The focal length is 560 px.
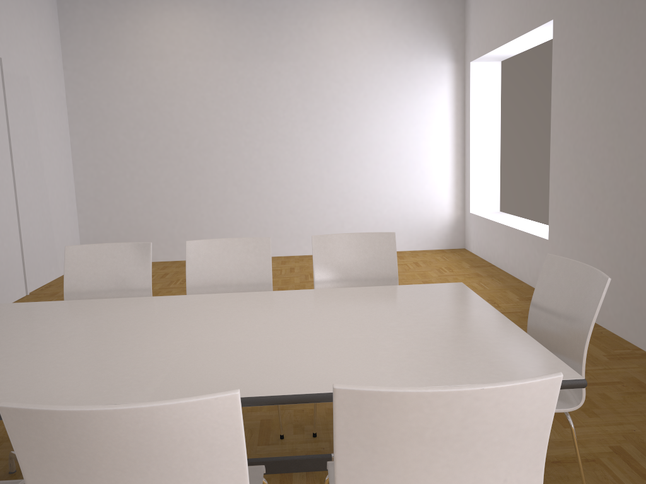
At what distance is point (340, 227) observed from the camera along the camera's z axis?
24.9 ft

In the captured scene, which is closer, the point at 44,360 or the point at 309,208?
the point at 44,360

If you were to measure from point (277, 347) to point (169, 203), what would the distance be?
19.2 feet

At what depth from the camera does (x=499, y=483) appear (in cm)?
123

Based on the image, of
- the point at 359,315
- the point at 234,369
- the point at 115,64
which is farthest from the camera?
the point at 115,64

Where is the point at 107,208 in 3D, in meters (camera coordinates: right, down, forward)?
(-2.85, -0.29, 7.40)

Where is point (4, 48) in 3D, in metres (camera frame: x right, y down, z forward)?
(-3.24, -1.85, 5.70)

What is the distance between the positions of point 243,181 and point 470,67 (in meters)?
3.30

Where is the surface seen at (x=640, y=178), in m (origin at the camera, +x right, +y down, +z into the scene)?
(2.10, -0.34, 3.70)

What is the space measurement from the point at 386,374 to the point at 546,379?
0.63m

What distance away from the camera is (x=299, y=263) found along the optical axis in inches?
279

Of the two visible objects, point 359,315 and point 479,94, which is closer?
point 359,315

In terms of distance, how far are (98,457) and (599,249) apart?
4040 mm

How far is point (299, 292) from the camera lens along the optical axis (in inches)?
106

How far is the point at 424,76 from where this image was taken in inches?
290

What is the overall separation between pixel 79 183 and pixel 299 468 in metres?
6.17

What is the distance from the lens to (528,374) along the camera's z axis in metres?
1.65

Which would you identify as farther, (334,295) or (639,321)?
(639,321)

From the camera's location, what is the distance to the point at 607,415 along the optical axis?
2.87m

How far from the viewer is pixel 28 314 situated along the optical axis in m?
2.49

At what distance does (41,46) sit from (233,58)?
2.23 metres

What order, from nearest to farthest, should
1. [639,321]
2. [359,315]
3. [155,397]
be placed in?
1. [155,397]
2. [359,315]
3. [639,321]

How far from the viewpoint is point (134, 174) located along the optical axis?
7349 mm
